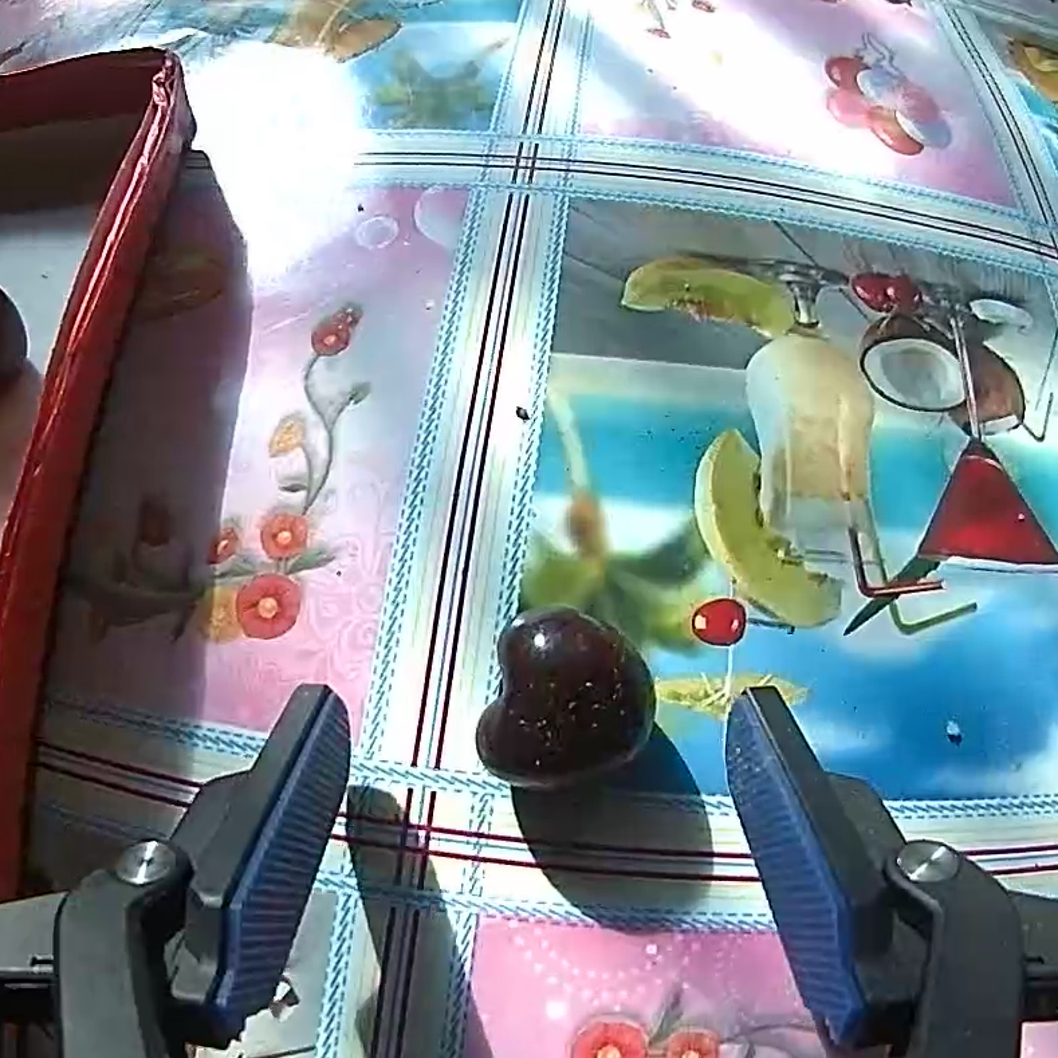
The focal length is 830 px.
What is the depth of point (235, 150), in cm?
18.9
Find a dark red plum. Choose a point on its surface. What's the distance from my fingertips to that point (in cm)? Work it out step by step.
Where the fingertips would meet: pixel (537, 703), depth ~ 13.1 cm
Dark red plum: pixel (567, 695), depth ~ 10.8 cm
Forward = object depth - fingertip depth = 10.8 - 13.1 = -2.3 cm
Right of the fingertips ~ 0.4 cm
Down from the fingertips ~ -0.7 cm
Distance = sqrt(forward**2 + right**2 + down**2) = sqrt((-2.3)**2 + 0.4**2 + (-0.7)**2) = 2.4 cm
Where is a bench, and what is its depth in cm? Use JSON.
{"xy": [815, 117], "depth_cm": 19.9}
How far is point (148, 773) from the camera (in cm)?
12.1
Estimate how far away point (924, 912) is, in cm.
6.8
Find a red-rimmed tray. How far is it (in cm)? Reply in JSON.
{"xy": [102, 329], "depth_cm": 13.4}
